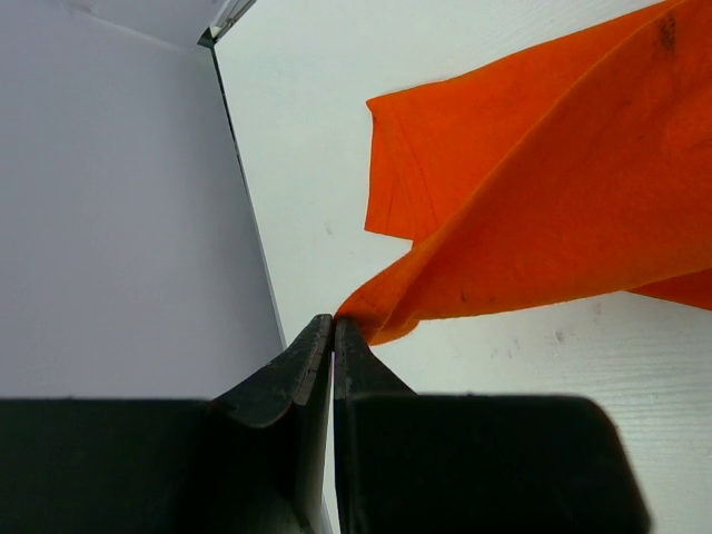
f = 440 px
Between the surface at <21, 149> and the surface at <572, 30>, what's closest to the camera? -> surface at <572, 30>
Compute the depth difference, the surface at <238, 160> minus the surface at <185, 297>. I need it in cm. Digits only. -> 7.5
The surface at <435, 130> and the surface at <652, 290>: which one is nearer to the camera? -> surface at <652, 290>
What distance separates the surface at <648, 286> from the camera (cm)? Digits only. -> 24.3
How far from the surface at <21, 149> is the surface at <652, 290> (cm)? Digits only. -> 49.6
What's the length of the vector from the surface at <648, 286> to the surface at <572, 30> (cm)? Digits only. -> 15.8
